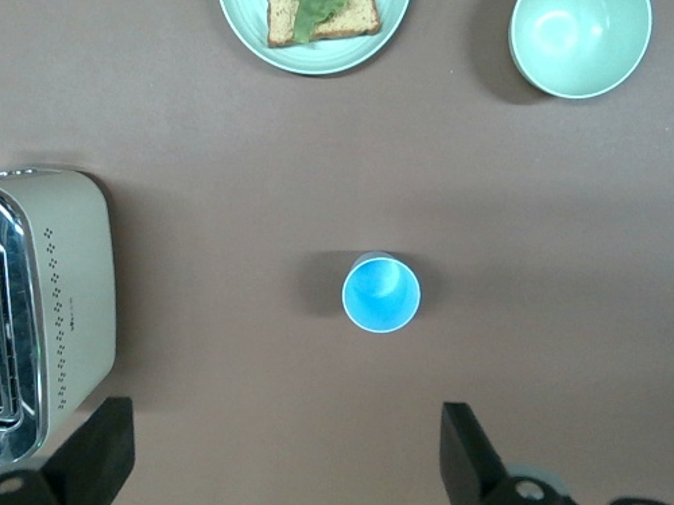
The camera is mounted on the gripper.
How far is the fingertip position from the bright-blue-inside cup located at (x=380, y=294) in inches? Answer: Approximately 17.0 in
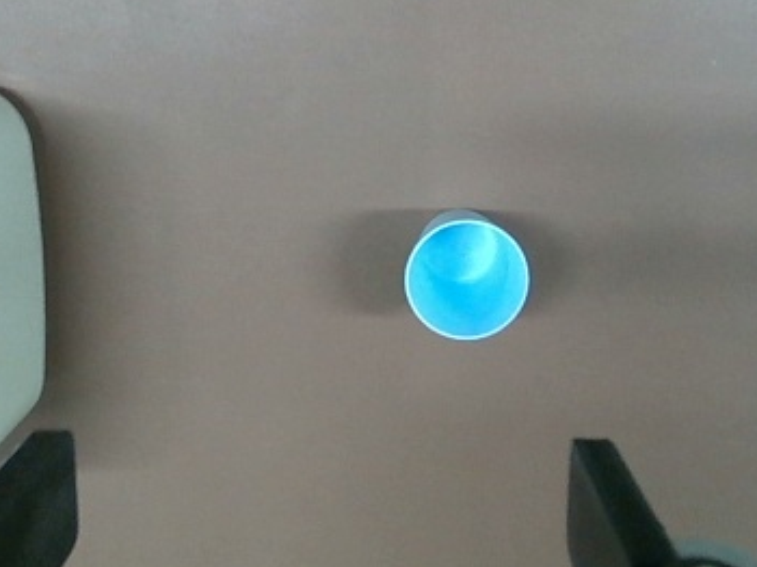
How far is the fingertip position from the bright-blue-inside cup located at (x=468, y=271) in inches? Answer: Approximately 17.2 in
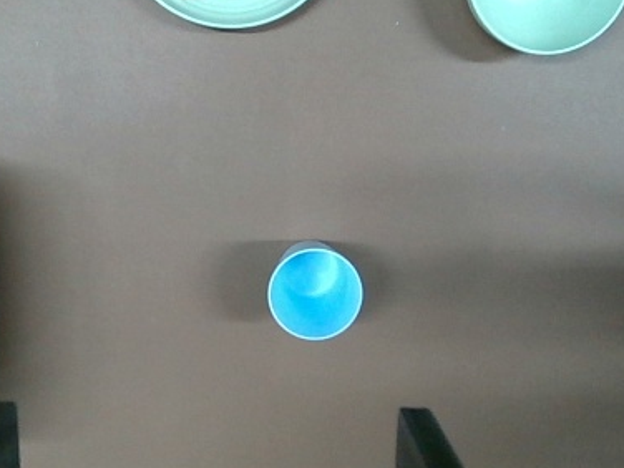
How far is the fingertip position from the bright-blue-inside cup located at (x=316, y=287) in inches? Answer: Approximately 17.3 in
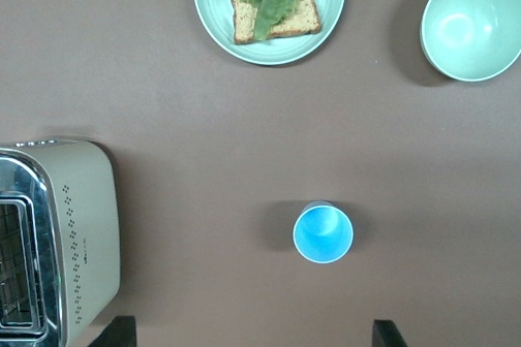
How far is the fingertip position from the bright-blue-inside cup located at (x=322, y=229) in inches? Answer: Approximately 16.9 in
